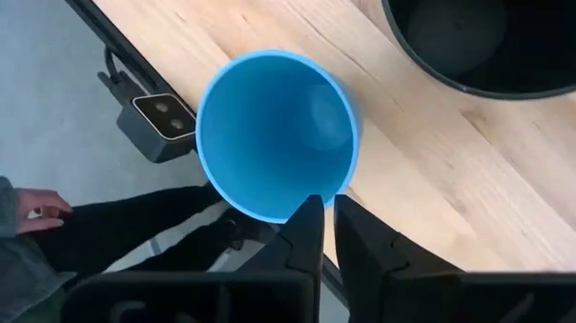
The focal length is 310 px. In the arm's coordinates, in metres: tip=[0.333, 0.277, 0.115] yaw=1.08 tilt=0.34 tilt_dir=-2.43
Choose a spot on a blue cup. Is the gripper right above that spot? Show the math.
Blue cup: pixel (277, 135)
Spot straight below the gripper: (371, 140)
Gap right in the image ≈ -0.056 m
Gap up in the image ≈ 0.007 m
Image right, in the arm's axes = (cos(yaw), sin(yaw)) = (cos(1.08), sin(1.08)) = (0.471, 0.882)
Image up, in the arm's axes = (-sin(yaw), cos(yaw)) = (-0.882, 0.471)
Move = gap right × image right + gap up × image up = -0.056 × (0.471, 0.882) + 0.007 × (-0.882, 0.471) = (-0.033, -0.046) m
New position = tip + move = (0.333, 0.277) + (-0.033, -0.046) = (0.300, 0.231) m
Length of the move = √((-0.033)² + (-0.046)²) = 0.057 m
Lined up (within 0.02 m)? 0.057 ≥ 0.02, so no
